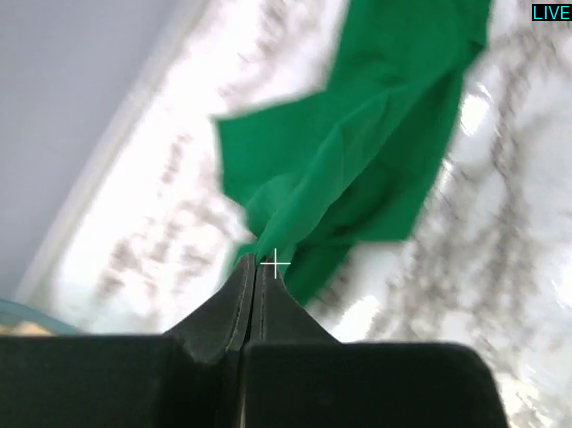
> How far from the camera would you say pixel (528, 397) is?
Roughly 366 millimetres.
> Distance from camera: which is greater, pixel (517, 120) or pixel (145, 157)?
Pixel (145, 157).
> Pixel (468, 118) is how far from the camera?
Roughly 419 millimetres.
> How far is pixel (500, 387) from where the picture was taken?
Roughly 374 millimetres.
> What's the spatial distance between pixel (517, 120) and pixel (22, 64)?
Roughly 507 millimetres.
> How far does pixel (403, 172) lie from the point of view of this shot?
Roughly 399 millimetres.
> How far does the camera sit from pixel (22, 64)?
Roughly 412 millimetres.
